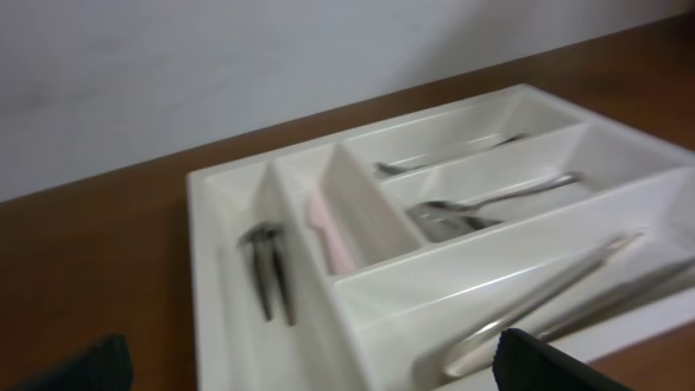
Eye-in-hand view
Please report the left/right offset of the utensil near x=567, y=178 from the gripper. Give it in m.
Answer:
Right 0.267m.
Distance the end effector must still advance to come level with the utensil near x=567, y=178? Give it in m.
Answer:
0.313m.
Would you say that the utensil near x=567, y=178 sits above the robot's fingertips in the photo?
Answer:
Yes.
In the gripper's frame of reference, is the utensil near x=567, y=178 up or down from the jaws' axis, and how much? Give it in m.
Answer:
Down 0.073m.
